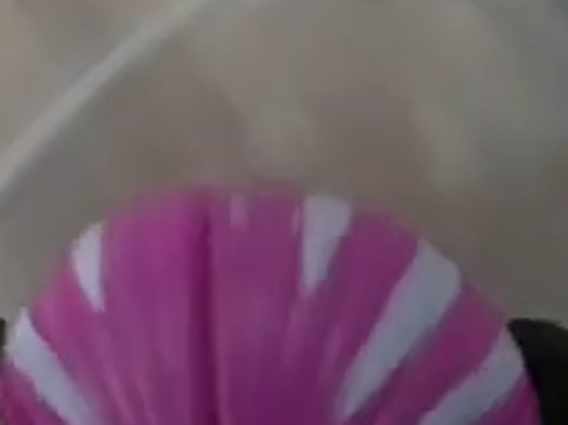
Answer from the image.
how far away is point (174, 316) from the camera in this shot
It's roughly 8.3 cm from the lens.
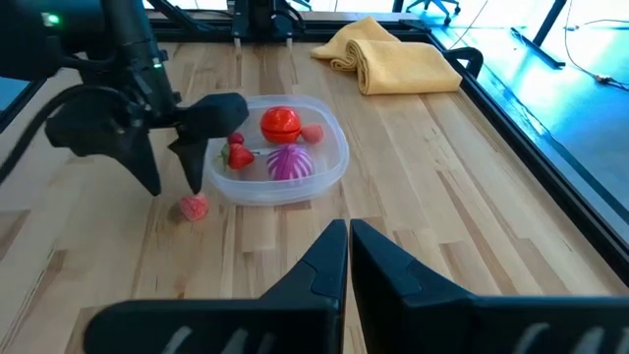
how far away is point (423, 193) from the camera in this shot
It's roughly 40.5 cm from the lens.
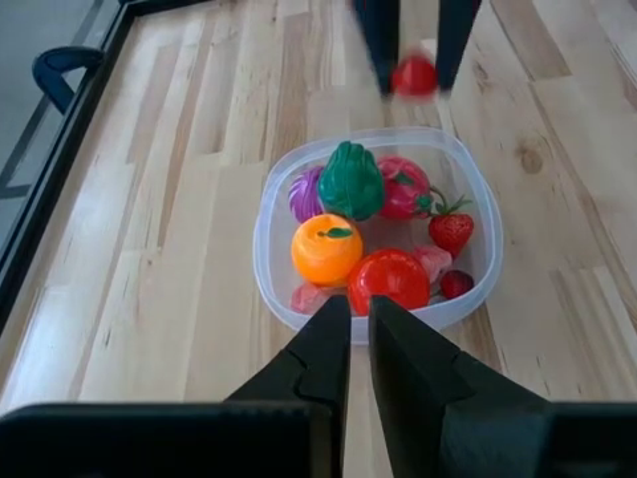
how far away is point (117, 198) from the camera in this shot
It's roughly 44.8 cm from the lens.
